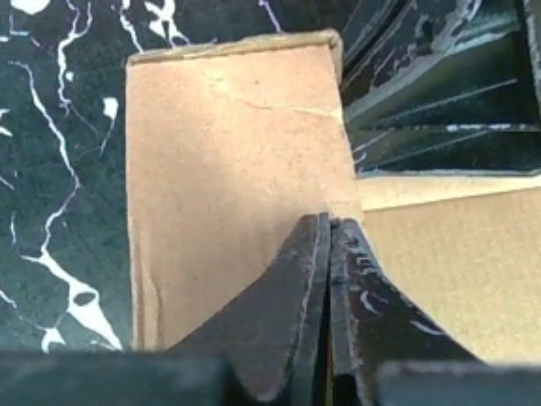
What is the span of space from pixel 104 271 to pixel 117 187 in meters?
0.029

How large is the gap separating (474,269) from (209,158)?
0.117 metres

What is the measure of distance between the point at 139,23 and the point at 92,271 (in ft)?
0.290

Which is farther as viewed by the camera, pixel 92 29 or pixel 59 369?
pixel 92 29

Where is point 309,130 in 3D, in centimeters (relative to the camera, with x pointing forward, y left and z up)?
(16.4, -0.9, 1.6)

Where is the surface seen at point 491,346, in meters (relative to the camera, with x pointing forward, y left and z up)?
(0.235, -0.071, -0.046)

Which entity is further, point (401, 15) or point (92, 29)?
point (92, 29)

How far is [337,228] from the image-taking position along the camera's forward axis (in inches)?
5.31

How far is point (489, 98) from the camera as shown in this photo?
185mm

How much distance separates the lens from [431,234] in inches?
9.64

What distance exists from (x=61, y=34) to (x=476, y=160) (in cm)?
15.2

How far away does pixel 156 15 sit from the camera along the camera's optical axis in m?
0.264

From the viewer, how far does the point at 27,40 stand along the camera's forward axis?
10.34 inches

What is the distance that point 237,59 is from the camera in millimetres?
175

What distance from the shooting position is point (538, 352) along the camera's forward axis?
9.23 inches

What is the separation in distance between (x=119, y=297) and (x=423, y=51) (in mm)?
143

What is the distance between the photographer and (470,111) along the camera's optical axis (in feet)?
0.620

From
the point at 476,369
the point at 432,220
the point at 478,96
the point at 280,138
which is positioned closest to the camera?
the point at 476,369

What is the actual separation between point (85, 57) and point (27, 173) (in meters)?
0.045

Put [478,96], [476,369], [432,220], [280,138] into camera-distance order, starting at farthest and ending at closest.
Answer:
[432,220]
[478,96]
[280,138]
[476,369]

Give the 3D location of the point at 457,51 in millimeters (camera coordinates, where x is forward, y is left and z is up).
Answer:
(158, -42, 34)

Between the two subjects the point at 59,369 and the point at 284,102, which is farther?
the point at 284,102

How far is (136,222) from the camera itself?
0.158 meters
